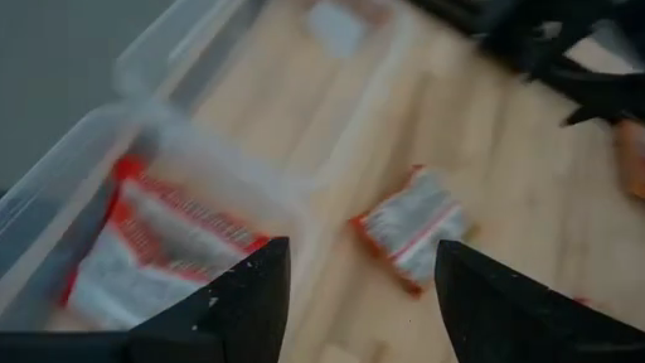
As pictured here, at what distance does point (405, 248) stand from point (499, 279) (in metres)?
0.377

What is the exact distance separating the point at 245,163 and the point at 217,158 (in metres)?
0.031

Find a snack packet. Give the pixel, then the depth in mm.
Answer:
(166, 241), 390 mm

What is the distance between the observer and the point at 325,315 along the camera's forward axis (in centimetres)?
43.0

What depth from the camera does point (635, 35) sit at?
1.126 feet

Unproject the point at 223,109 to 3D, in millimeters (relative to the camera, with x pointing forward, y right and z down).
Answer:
(485, -116, -85)

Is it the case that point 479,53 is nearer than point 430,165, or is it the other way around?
point 430,165

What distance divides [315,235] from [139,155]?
8.07 inches

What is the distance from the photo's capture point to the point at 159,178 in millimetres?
427

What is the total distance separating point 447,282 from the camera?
95 millimetres

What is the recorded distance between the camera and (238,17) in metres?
0.543

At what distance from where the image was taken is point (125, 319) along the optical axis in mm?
372

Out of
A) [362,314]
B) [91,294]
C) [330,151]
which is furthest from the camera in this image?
[330,151]

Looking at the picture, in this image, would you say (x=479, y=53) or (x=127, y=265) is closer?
(x=127, y=265)

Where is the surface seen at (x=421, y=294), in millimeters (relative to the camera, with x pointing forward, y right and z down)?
(473, 116, 132)

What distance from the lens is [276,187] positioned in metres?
0.468

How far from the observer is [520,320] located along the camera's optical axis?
0.066 metres

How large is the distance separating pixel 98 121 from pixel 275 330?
42.0 centimetres
